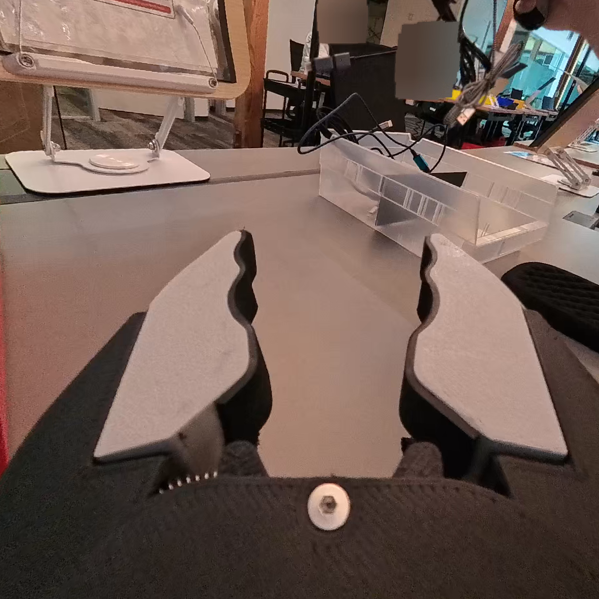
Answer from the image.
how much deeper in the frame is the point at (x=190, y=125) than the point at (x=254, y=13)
The point at (x=190, y=125) is farther by 1.340 m.
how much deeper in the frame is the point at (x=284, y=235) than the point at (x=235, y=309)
The point at (x=284, y=235) is farther by 0.341 m.
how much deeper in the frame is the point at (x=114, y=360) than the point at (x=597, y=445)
The point at (x=114, y=360) is farther by 0.025 m.
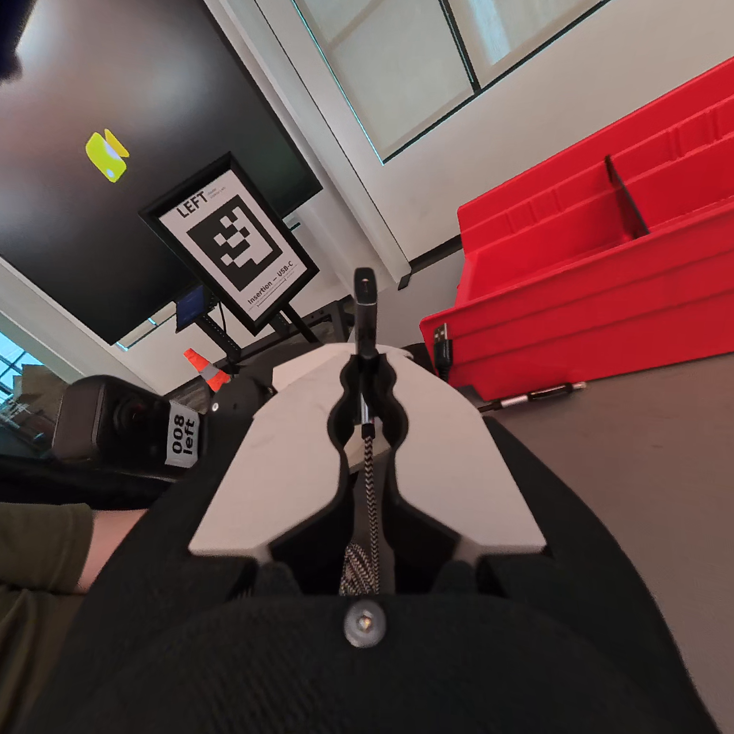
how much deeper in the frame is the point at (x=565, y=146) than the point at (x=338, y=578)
The point at (x=565, y=146) is farther by 1.989 m.
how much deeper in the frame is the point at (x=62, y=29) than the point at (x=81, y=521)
The point at (x=62, y=29) is farther by 0.787 m.
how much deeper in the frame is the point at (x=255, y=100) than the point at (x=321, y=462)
The point at (x=255, y=100) is farther by 1.068 m.
